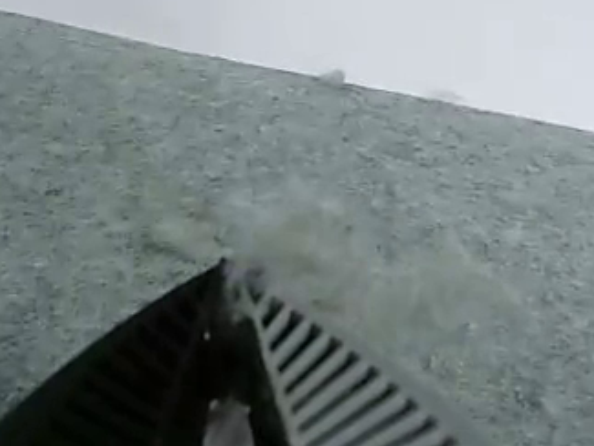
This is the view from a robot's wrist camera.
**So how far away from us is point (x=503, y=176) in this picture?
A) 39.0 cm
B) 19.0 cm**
A

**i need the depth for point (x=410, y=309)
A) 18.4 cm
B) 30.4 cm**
B

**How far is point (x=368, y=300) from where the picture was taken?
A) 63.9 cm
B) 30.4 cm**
B

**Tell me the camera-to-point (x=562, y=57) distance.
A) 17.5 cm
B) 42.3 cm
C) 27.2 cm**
B

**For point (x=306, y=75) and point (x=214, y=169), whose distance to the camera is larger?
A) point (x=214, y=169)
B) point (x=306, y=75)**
B

